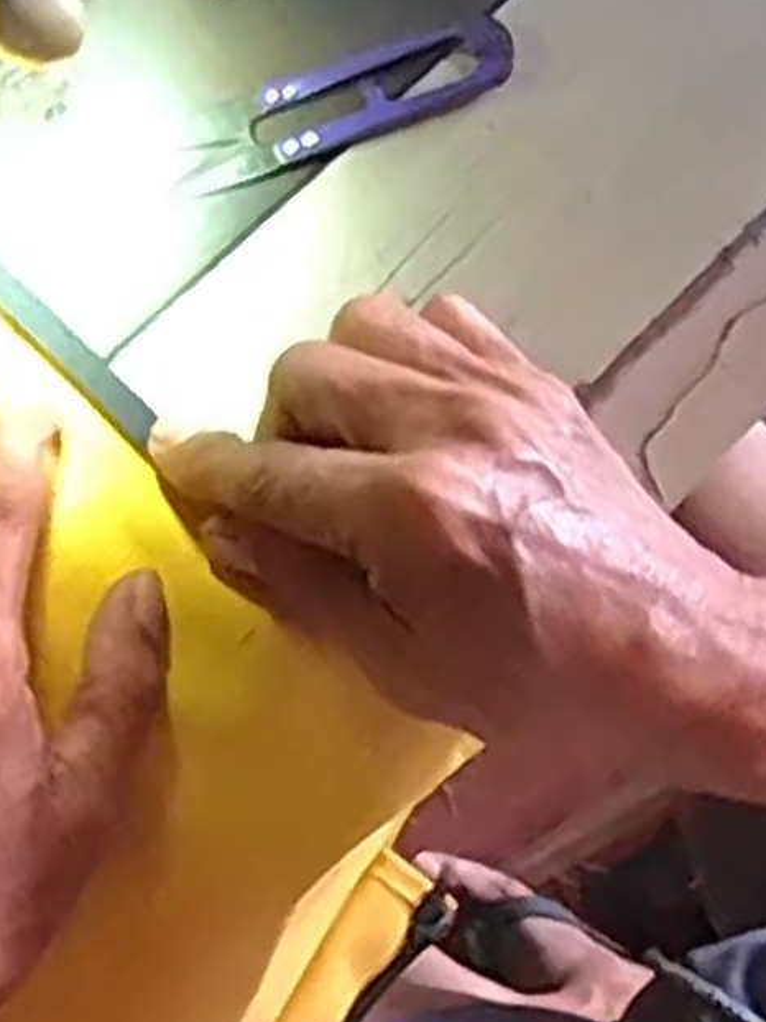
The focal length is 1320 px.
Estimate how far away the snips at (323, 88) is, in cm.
35.4
